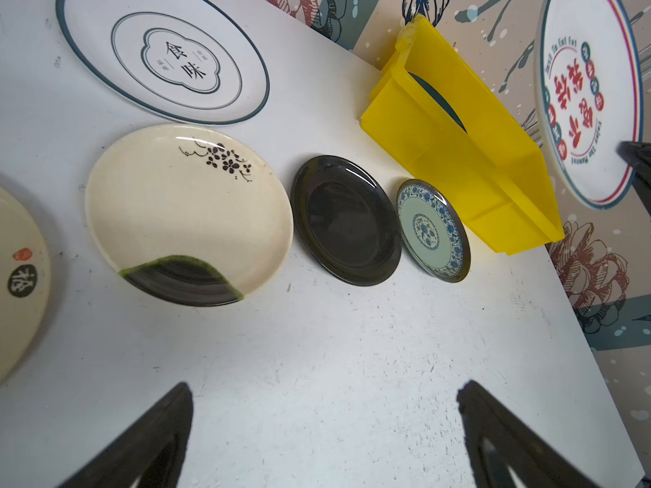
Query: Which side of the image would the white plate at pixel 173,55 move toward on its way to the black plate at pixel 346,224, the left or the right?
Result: right
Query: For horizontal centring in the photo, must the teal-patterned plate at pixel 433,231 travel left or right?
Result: left
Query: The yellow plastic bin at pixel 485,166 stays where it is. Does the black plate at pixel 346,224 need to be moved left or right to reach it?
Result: right
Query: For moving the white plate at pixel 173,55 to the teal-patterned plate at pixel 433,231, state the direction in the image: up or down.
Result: down
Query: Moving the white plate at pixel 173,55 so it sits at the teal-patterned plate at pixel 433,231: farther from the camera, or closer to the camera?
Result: farther
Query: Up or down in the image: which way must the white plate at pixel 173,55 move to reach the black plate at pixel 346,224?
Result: down
